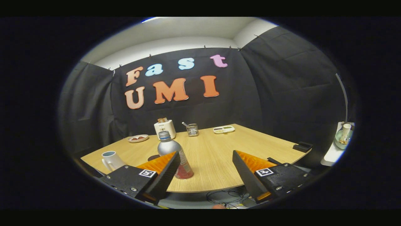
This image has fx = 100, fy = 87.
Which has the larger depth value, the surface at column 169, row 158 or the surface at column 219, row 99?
The surface at column 219, row 99
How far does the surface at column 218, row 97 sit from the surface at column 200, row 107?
Approx. 0.226m
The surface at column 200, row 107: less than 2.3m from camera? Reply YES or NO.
YES
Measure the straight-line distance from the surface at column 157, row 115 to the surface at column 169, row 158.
Approx. 1.007m
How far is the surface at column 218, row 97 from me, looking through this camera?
Approx. 1.043m
